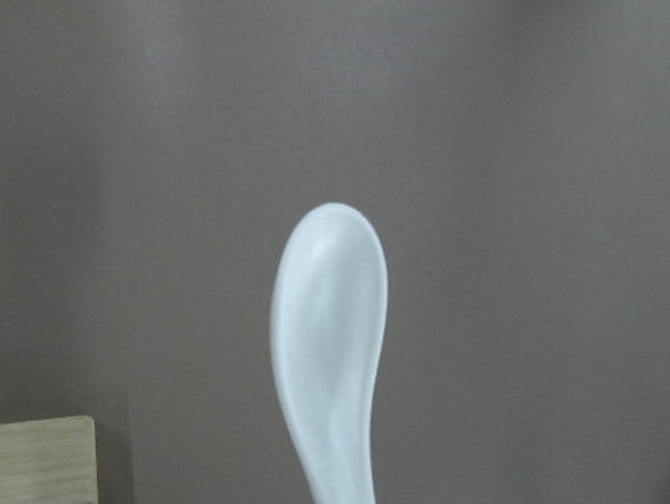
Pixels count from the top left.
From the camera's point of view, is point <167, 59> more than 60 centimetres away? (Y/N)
N.

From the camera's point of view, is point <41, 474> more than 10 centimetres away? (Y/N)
Y.

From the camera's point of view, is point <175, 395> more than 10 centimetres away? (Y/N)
Y.

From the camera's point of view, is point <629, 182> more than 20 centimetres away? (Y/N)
Y.

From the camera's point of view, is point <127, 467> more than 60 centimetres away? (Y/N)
N.

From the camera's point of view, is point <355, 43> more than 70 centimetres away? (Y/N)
N.

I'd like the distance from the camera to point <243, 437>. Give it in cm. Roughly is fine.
27 centimetres.

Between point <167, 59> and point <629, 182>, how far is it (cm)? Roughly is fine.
27 centimetres.

